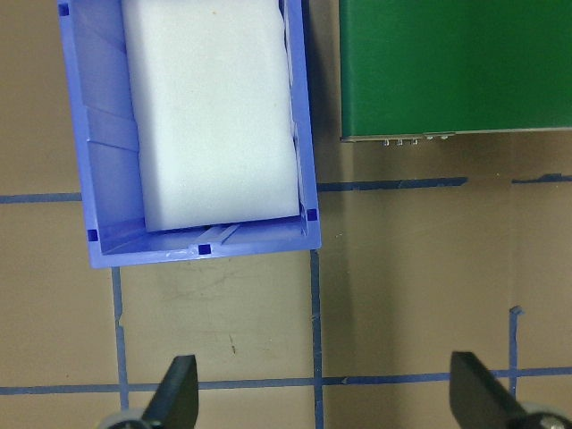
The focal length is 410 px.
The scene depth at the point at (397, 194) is 16.2 in.
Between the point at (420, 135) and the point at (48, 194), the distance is 14.3 in.
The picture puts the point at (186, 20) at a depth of 14.8 in.
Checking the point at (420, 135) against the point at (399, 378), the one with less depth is the point at (420, 135).
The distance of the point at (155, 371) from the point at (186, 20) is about 13.8 in.
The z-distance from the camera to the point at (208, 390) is 17.2 in.
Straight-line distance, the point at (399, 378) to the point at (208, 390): 7.9 in.
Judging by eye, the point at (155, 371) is 17.2 in from the camera.
